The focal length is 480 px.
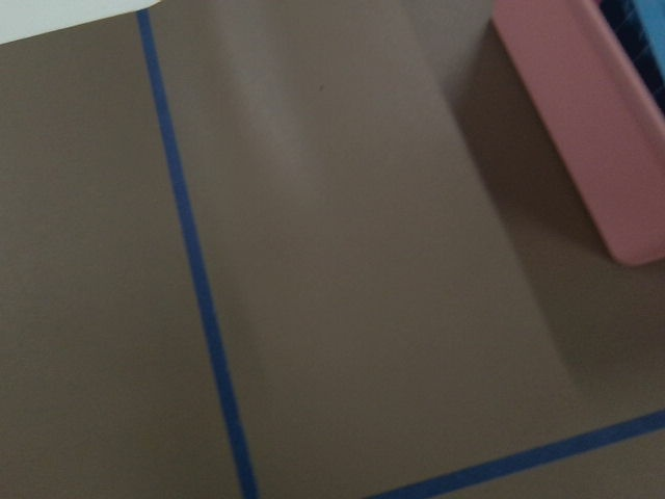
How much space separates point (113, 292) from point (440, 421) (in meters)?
0.228

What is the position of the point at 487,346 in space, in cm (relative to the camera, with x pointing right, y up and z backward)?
(9.7, -5.9, -30.4)

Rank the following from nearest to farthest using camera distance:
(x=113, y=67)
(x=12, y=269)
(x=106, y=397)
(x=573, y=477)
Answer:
(x=573, y=477) < (x=106, y=397) < (x=12, y=269) < (x=113, y=67)

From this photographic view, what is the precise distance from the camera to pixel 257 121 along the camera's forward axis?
35.9cm

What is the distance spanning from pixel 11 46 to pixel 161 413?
1.058 ft

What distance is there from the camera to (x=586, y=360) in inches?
11.77

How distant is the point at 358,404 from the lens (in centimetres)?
29.8

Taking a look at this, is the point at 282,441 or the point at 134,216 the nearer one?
the point at 282,441

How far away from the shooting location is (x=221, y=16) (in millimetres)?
389

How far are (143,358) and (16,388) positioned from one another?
0.085 m

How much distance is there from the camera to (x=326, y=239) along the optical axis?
12.98 inches

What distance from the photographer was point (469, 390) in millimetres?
297

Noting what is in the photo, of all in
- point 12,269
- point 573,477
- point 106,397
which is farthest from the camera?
point 12,269

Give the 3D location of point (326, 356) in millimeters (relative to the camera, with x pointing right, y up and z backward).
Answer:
(-4, -66, -307)

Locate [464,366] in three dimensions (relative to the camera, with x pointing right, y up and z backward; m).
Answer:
(0.082, -0.071, -0.302)

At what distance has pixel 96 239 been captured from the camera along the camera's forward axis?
338 millimetres

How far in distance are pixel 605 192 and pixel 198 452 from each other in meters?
0.299

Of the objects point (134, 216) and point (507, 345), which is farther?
point (134, 216)

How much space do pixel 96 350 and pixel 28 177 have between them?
144 mm

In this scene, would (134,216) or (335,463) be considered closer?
(335,463)

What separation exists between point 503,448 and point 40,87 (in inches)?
16.59

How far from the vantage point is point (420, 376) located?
301mm

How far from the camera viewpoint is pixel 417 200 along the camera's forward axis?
0.335 metres
